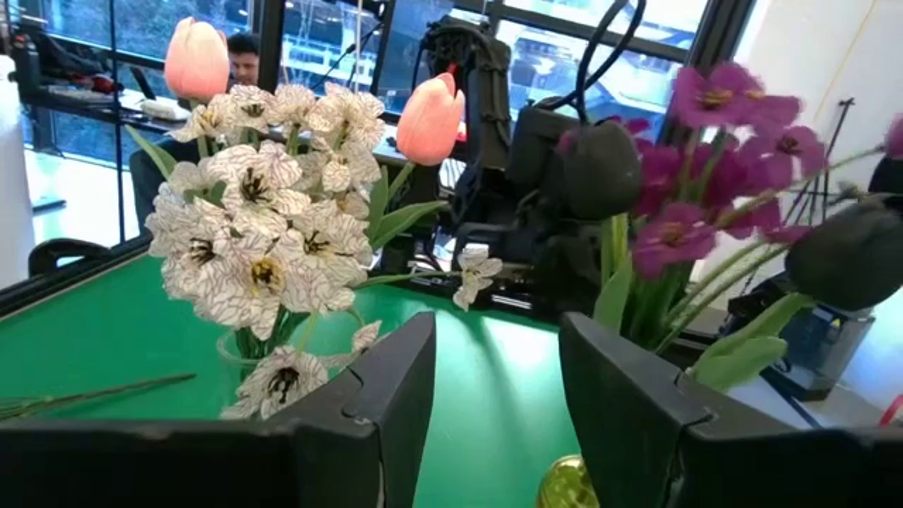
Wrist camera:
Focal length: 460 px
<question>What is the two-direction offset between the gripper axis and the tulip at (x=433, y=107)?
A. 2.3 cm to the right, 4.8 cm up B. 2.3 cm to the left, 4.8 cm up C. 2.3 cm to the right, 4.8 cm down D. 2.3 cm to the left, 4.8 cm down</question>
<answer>B. 2.3 cm to the left, 4.8 cm up</answer>
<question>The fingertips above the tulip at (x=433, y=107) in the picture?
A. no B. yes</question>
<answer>A. no</answer>
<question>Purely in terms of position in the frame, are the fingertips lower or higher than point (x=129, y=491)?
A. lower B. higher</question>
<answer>B. higher</answer>
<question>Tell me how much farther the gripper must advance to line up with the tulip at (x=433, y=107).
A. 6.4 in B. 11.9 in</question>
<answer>A. 6.4 in</answer>
